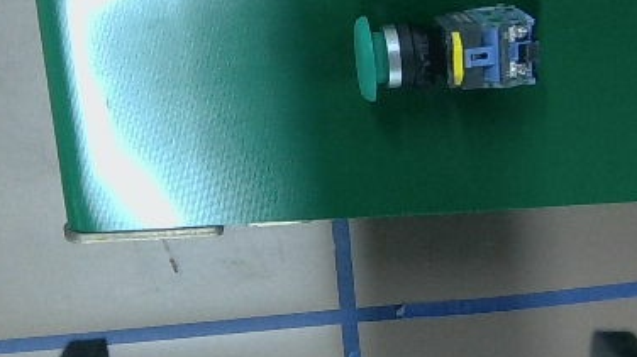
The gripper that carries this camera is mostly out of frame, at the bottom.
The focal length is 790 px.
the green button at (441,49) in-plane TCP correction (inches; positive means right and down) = [+2, -2]
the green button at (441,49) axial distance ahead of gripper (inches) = 7
